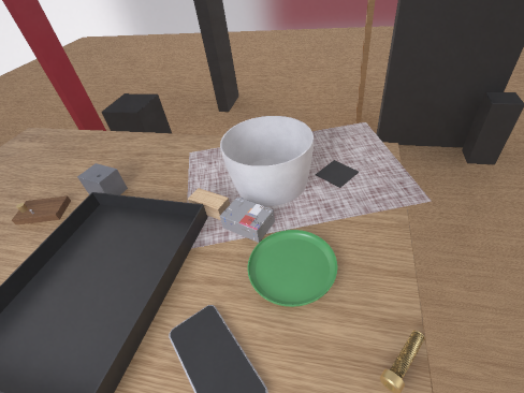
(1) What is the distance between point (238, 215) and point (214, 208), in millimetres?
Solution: 55 millimetres
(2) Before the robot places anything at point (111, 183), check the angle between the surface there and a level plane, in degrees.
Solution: 89°
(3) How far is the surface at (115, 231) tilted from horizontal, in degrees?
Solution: 0°
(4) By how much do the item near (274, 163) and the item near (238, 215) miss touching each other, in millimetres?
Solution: 16 millimetres
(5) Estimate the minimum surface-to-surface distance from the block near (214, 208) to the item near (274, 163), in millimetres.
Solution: 28 millimetres
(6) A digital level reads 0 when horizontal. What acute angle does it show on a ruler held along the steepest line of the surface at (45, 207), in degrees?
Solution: 0°
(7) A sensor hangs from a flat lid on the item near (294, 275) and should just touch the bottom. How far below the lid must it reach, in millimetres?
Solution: 10 millimetres
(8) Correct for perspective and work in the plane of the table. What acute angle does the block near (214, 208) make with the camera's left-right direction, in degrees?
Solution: 30°
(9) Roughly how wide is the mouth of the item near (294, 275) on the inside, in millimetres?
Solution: 135 millimetres
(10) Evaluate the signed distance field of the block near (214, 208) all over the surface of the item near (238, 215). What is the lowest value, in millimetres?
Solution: 15 millimetres
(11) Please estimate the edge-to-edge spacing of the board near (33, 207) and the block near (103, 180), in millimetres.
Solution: 40 millimetres
